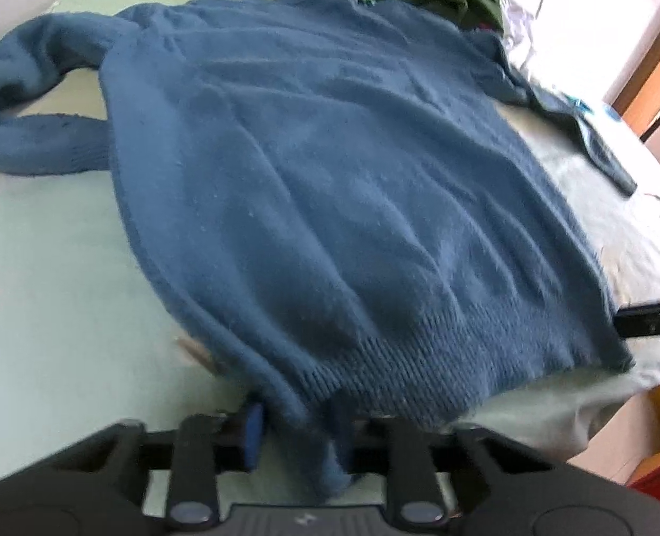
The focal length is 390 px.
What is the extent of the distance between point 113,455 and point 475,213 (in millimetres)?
231

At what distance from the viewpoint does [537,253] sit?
0.221 meters

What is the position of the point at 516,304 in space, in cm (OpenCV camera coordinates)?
(10.3, 1.8, 20.1)

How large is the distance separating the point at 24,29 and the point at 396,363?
14.98 inches

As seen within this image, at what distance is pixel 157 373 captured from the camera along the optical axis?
16.1 cm

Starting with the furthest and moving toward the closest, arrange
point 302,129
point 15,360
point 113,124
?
1. point 302,129
2. point 113,124
3. point 15,360

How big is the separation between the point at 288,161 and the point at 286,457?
0.543ft

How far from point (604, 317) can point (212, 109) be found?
292 mm

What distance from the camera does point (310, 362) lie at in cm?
14.7

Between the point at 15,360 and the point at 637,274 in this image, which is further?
the point at 637,274

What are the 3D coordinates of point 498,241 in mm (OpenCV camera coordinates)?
(102, -17, 225)

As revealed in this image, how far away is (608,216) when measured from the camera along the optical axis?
338 mm

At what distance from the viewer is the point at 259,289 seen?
0.166 metres

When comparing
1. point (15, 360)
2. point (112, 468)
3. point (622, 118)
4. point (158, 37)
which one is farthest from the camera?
point (622, 118)

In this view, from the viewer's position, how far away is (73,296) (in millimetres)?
172

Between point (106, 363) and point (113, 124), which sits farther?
point (113, 124)

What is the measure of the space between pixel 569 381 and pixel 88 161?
0.329 metres

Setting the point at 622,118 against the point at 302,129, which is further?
the point at 622,118

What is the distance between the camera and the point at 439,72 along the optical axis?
0.376 m

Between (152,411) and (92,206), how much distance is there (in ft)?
0.436

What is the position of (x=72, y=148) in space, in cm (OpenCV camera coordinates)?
(-17.1, -8.5, 21.7)

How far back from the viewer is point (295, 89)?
0.949ft

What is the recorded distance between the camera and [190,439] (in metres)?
0.079
